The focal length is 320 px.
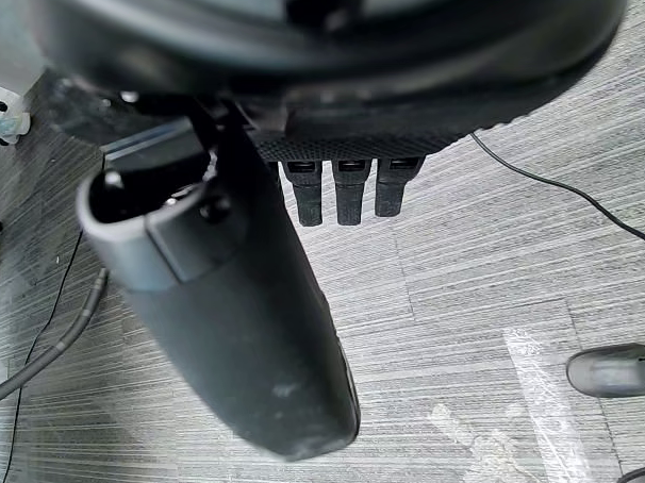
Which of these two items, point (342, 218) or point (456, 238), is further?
point (456, 238)

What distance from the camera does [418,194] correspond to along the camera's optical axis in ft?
2.241

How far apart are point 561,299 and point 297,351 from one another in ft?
2.006

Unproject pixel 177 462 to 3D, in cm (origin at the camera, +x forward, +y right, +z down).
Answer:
(91.7, -41.8, 63.7)

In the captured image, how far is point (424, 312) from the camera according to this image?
0.639 m

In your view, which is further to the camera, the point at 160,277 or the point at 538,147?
the point at 538,147

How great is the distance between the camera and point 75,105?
5.1cm

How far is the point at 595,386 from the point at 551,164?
36.7 centimetres

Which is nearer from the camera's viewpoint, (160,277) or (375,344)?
(160,277)

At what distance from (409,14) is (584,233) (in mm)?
642

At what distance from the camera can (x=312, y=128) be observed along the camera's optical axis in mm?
68

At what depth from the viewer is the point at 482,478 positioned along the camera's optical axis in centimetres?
54.3

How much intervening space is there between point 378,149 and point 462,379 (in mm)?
616

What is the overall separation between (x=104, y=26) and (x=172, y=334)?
5.0cm

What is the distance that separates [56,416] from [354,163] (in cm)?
171.7

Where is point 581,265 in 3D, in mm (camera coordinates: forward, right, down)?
(518, 425, 39)

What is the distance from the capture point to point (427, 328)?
0.630m

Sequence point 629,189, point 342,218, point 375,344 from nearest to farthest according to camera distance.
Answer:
point 342,218
point 629,189
point 375,344

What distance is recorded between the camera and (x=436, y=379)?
607 mm

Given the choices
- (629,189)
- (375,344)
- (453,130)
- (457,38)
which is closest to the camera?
(457,38)

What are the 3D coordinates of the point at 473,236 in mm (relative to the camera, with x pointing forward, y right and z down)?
(613, 290, -9)

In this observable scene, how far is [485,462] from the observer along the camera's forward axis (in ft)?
1.787

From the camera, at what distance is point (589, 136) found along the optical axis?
541mm
